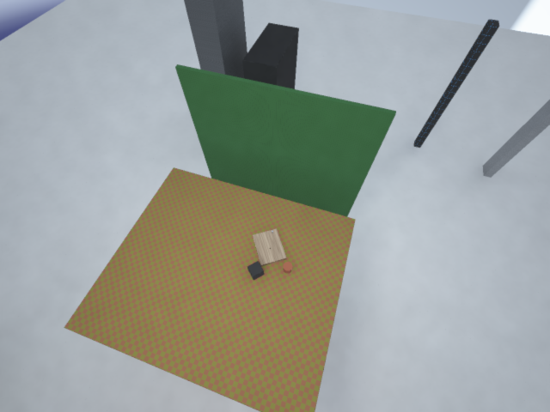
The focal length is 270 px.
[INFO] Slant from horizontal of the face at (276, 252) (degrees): 0
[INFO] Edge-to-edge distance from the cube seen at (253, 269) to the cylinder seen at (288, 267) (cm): 7.6
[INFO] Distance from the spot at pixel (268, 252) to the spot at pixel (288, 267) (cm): 10.2
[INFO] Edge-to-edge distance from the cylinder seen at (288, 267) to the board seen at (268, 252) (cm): 2.1
